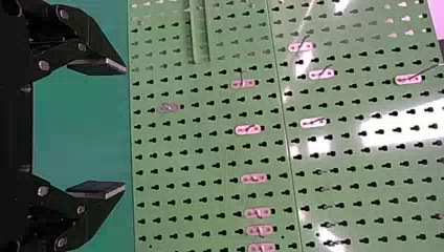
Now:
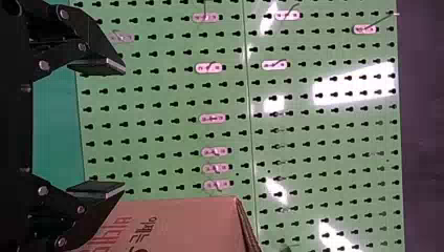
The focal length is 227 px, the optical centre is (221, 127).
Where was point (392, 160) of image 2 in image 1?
out of view
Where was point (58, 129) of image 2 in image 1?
hidden
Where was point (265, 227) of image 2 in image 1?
out of view
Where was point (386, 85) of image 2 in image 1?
out of view
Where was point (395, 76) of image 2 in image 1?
out of view
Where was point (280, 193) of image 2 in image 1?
out of view
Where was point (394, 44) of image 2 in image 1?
out of view
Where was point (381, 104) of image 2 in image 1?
out of view
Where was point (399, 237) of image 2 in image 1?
out of view
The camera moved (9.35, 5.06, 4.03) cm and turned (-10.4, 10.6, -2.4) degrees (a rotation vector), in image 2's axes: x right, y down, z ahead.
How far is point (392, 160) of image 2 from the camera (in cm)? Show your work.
In image 1: out of view, so can't triangulate
Estimated depth ≈ 76.6 cm
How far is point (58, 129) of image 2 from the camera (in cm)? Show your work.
In image 1: hidden, so can't triangulate
Estimated depth ≈ 66.9 cm
